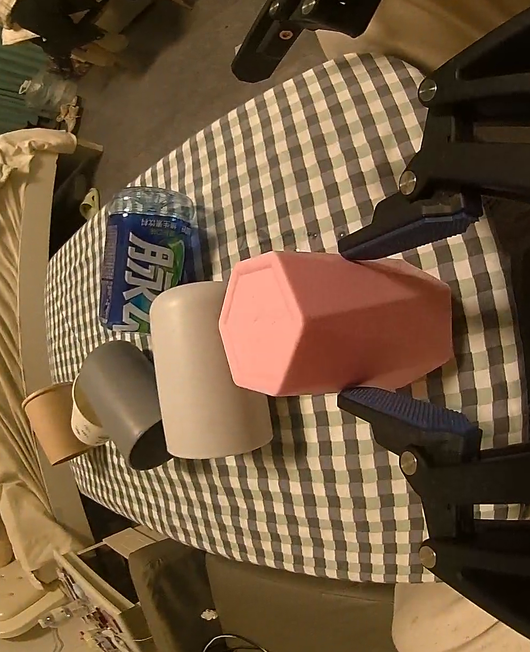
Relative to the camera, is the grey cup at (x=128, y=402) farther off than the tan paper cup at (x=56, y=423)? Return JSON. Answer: {"estimate": false}
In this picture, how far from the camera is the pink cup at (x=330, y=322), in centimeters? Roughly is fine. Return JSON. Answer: {"estimate_cm": 10}
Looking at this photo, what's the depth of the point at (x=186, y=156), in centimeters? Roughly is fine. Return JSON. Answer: {"estimate_cm": 27}
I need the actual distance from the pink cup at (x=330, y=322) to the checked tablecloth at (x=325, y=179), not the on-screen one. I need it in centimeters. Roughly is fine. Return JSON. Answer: {"estimate_cm": 14}
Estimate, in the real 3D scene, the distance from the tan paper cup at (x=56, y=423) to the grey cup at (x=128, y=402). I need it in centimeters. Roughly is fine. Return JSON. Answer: {"estimate_cm": 19}
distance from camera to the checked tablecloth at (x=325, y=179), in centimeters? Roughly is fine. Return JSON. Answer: {"estimate_cm": 20}
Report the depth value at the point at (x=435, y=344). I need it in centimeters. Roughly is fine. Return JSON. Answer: {"estimate_cm": 13}
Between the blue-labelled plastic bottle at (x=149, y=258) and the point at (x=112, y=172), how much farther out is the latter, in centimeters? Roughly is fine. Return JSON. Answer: {"estimate_cm": 106}
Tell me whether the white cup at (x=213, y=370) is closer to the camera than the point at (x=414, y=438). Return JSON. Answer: {"estimate": false}
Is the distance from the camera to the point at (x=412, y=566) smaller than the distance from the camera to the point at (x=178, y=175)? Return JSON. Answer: {"estimate": true}
